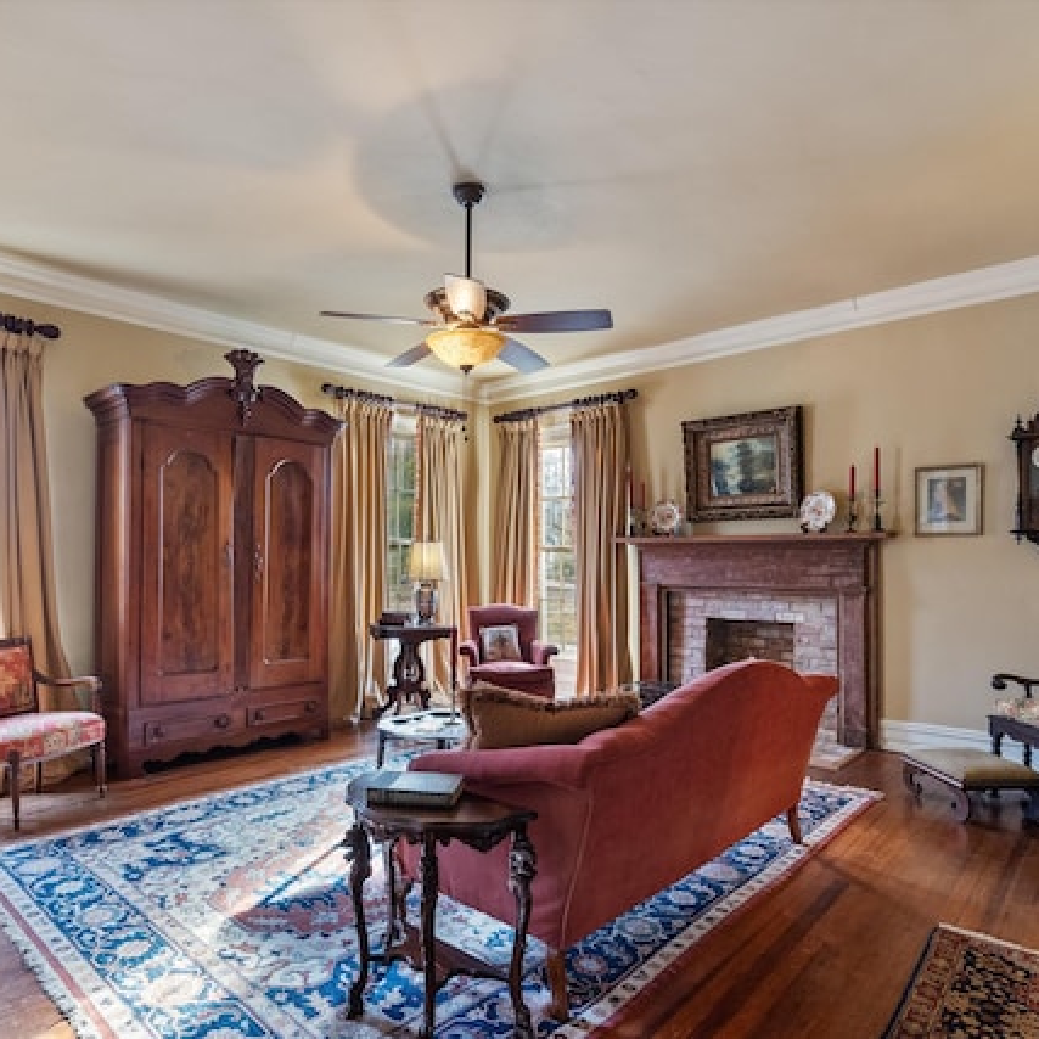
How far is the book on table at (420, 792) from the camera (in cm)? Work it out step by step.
Endpoints: (365, 786), (462, 792)
Real span ≈ 26.7 cm
Apparent span = √((462 - 365)² + (792 - 786)²) = 97 px
Focal length ≈ 760 px
Distance = focal length · real span / apparent span = 760 · 26.7 / 97 = 209.2 cm
